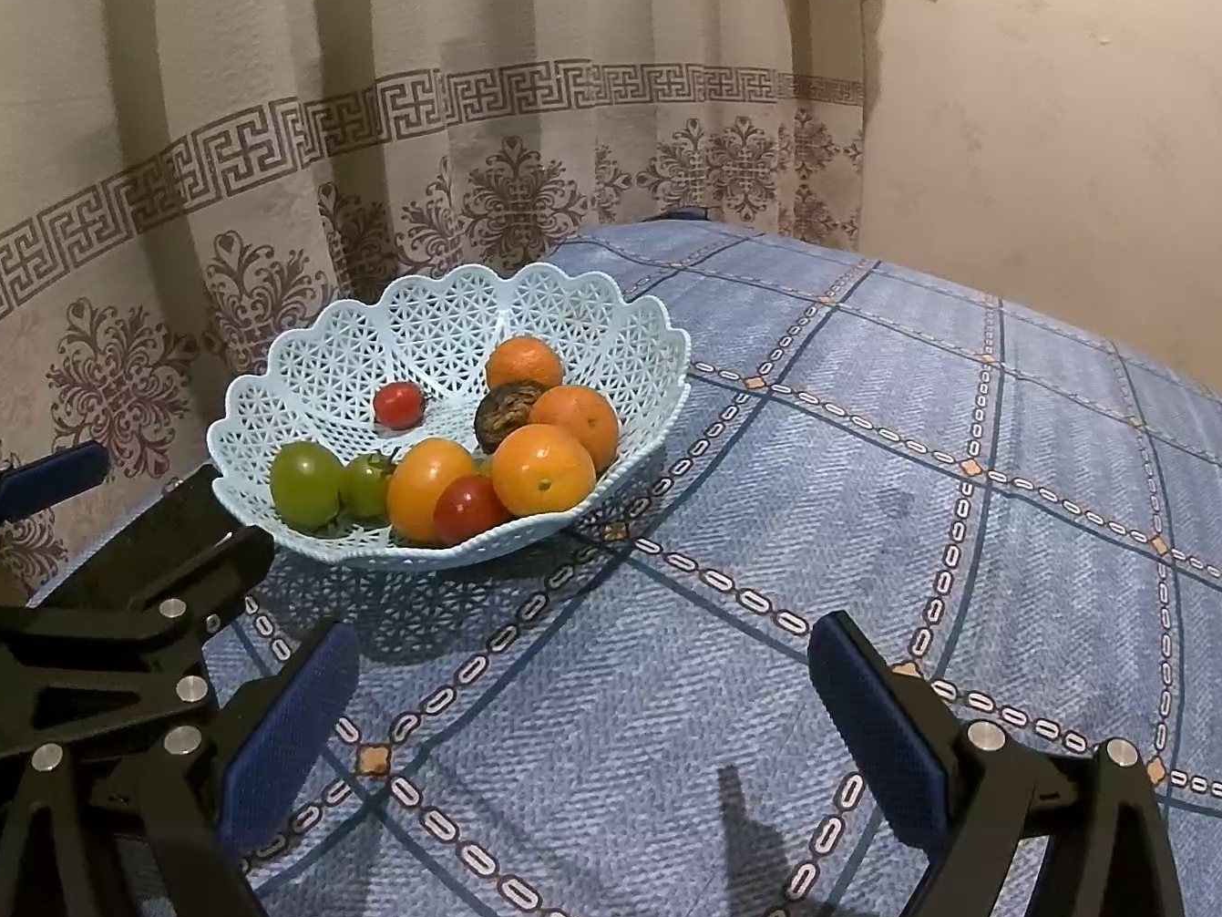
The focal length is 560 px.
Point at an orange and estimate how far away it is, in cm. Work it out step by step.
Pixel: (539, 464)
Edges: (491, 474), (592, 462)
Size in pixels = sqrt((592 - 491)^2 + (474 - 462)^2) = 102 px
Physical size ≈ 3.4 cm
Depth = focal length * physical size / size in pixels = 560 * 3.4 / 102 = 18.7 cm
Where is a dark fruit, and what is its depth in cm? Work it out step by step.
Pixel: (504, 411)
Edges: (476, 434), (537, 382)
Size in pixels = sqrt((537 - 476)^2 + (434 - 382)^2) = 80 px
Physical size ≈ 3.6 cm
Depth = focal length * physical size / size in pixels = 560 * 3.6 / 80 = 25.2 cm
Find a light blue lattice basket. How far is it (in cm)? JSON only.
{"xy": [433, 333], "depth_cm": 31.4}
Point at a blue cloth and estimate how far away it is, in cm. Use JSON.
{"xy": [621, 809], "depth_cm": 13.9}
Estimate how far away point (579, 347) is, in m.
0.296
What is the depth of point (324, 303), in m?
0.327
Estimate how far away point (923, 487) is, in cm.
22.6
